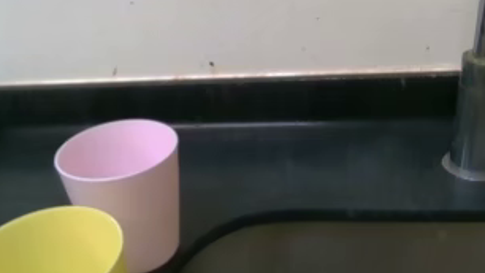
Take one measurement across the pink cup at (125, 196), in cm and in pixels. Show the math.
True size: about 6.5 cm
Edge pixels: (68, 196), (178, 196)
Size in the image = 178 - 68 = 110 px
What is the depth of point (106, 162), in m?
0.345
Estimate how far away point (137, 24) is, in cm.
48.6
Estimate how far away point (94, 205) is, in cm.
30.0
